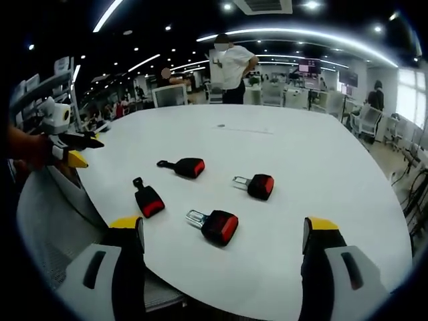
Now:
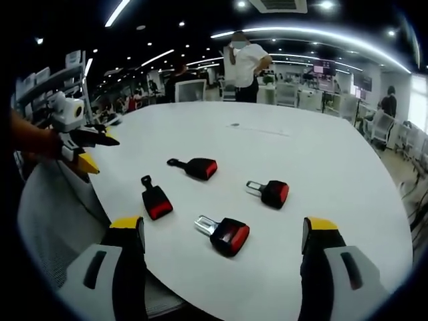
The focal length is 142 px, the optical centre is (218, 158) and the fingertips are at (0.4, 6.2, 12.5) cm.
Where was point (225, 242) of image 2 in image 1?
[216, 233]
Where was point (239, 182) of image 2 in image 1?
[226, 178]
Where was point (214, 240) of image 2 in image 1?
[205, 232]
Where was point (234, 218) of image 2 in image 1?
[222, 210]
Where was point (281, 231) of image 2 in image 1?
[269, 221]
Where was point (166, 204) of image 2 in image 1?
[158, 203]
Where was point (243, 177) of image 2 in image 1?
[229, 173]
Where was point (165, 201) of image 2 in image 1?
[157, 200]
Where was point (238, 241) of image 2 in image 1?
[228, 231]
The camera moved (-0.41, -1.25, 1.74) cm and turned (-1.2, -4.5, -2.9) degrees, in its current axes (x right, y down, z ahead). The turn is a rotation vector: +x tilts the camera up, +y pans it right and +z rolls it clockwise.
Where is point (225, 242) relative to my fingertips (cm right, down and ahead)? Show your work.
Same point in image 1: (216, 233)
Lens distortion: too large to triangulate
Depth ≈ 17.4 cm
Right of the camera ≈ 1.0 cm
Down from the camera ≈ 11.7 cm
From the fingertips = (right, down, depth) - fingertips = (1.0, 11.7, 17.4) - (0.4, 6.2, 12.5) = (0.6, 5.5, 4.9) cm
Between the fingers? no
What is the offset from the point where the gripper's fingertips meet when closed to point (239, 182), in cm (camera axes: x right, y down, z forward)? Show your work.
Same point in image 1: (226, 178)
Lens distortion: small
With the camera's turn undone = (226, 178) rotated by (1.2, 4.5, 2.9) degrees = (236, 176)
Shift in y = 176 - 182 = -6 px, too small to triangulate
Depth ≈ 31.9 cm
Right of the camera = (x - centre x) * depth / focal length = (239 - 218) * 31.9 / 142 = 4.7 cm
Down from the camera = (y - centre y) * depth / focal length = (182 - 158) * 31.9 / 142 = 5.4 cm
From the fingertips = (right, down, depth) - fingertips = (4.7, 5.4, 31.9) - (0.4, 6.2, 12.5) = (4.3, -0.8, 19.4) cm
Between the fingers? no
